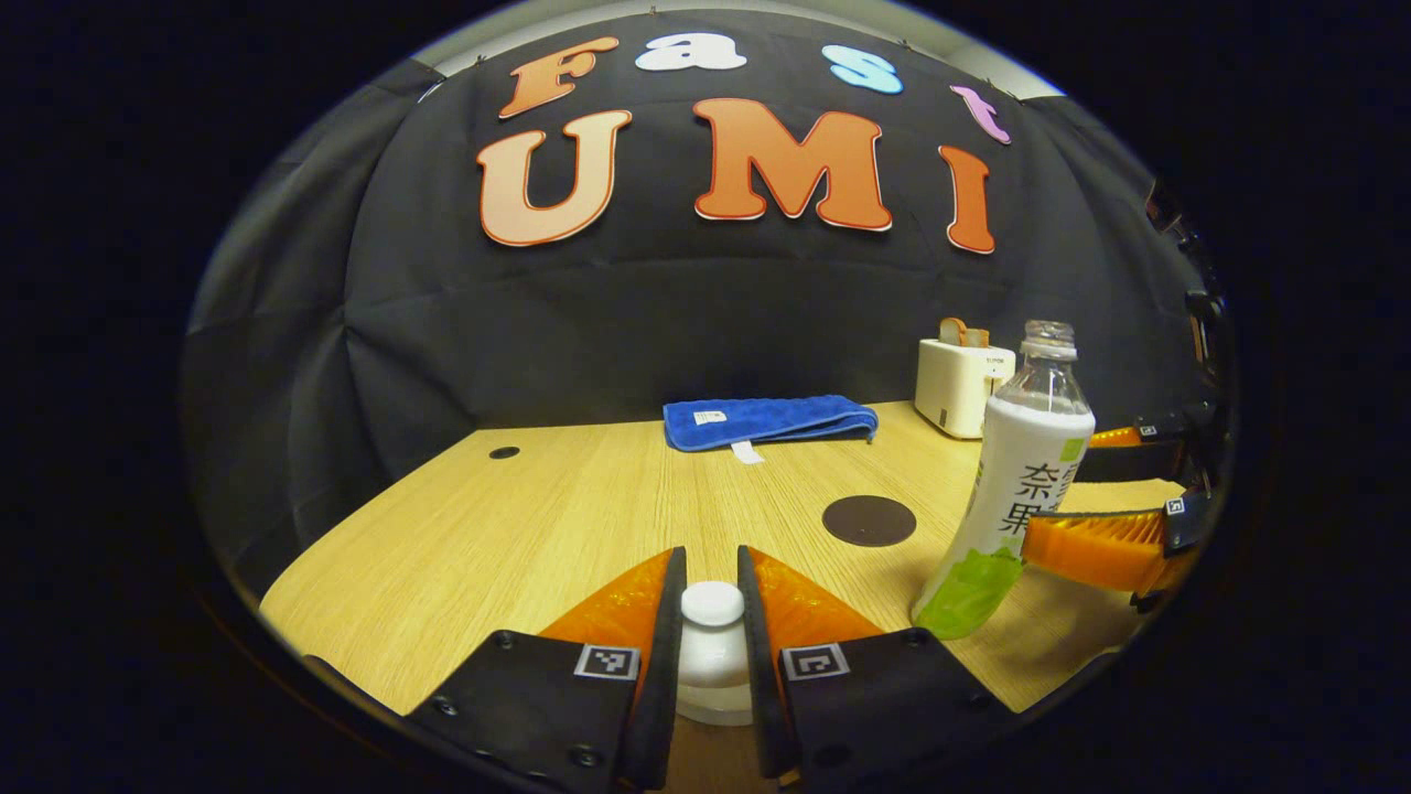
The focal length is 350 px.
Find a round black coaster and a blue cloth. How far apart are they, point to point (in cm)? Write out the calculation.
Round black coaster: pixel (864, 519), depth ≈ 33.3 cm
Blue cloth: pixel (762, 420), depth ≈ 60.5 cm
Gap in the image plane ≈ 13.1 cm
Depth gap = 60.5 - 33.3 = 27.2 cm
Distance = √(gap in the image plane² + depth gap²) = √(13.1² + 27.2²) = 30.2 cm
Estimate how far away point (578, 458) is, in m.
0.544
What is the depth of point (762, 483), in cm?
44.9
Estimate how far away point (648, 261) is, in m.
0.561
